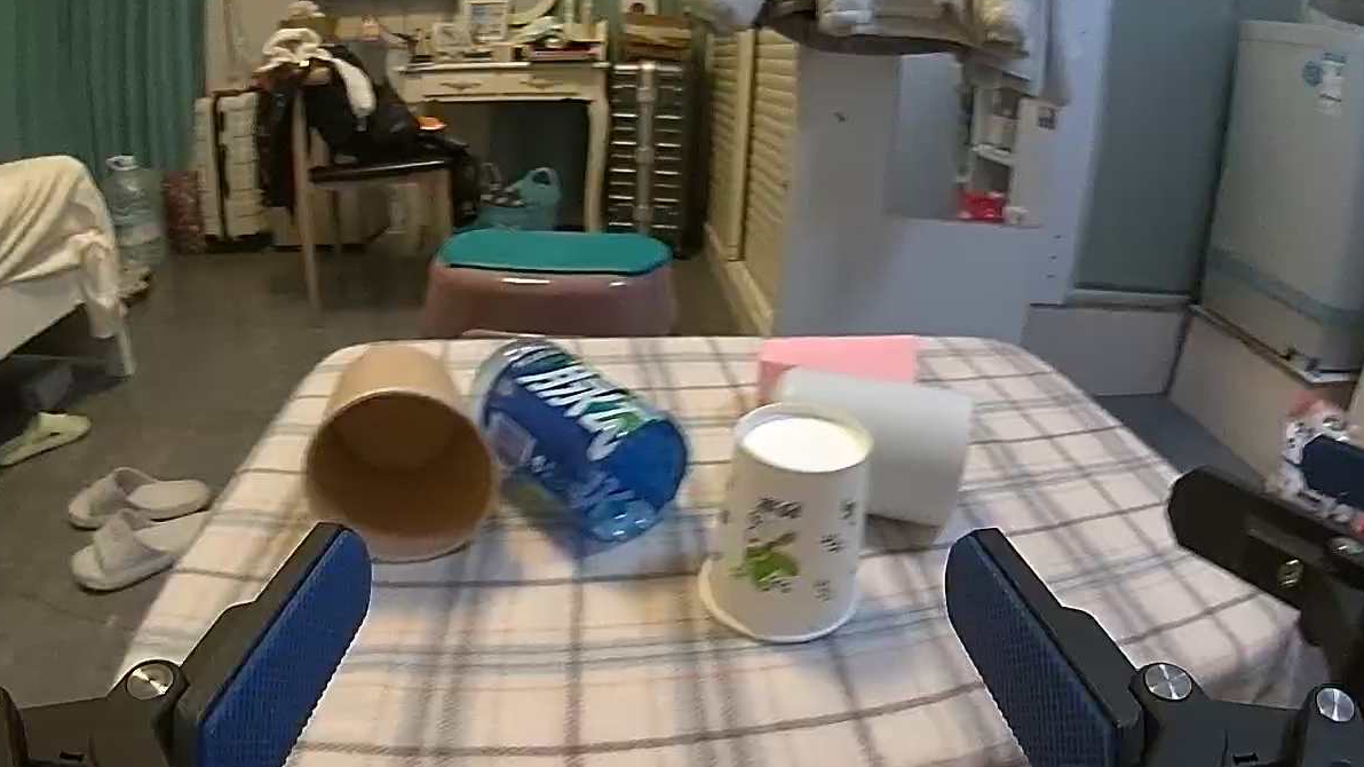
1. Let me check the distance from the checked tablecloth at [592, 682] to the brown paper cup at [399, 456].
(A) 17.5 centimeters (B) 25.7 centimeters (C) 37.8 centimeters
(A) 17.5 centimeters
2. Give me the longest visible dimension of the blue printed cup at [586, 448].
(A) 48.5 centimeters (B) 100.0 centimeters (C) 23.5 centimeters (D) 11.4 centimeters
(D) 11.4 centimeters
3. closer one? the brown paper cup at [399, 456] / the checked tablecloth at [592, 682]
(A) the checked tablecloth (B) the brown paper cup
(A) the checked tablecloth
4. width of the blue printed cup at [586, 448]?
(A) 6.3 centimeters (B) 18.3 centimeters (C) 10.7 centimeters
(A) 6.3 centimeters
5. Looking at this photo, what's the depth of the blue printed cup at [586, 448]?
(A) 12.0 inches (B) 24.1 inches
(A) 12.0 inches
